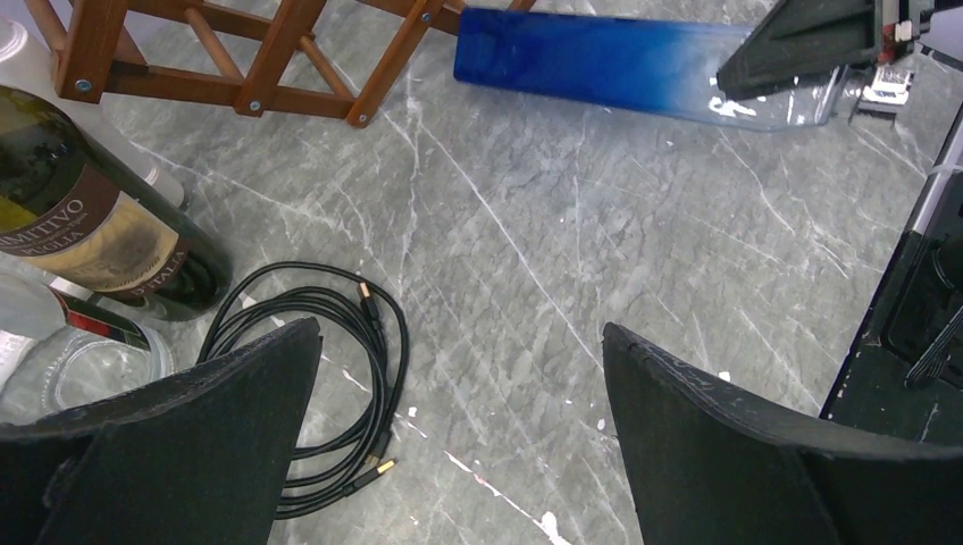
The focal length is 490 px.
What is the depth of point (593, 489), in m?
0.352
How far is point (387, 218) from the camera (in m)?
0.426
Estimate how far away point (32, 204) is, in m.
0.232
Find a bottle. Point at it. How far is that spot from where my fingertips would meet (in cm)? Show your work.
Where the fingertips would meet: at (460, 333), depth ~ 14.9 cm
Bottle: at (91, 226), depth ~ 25.9 cm
Forward = object depth - fingertip depth = 25.9 - 14.9 = 11.0 cm
Right of the fingertips ~ -20.2 cm
Down from the fingertips ~ -4.4 cm
Distance = sqrt(forward**2 + right**2 + down**2) = sqrt(11.0**2 + (-20.2)**2 + (-4.4)**2) = 23.4 cm
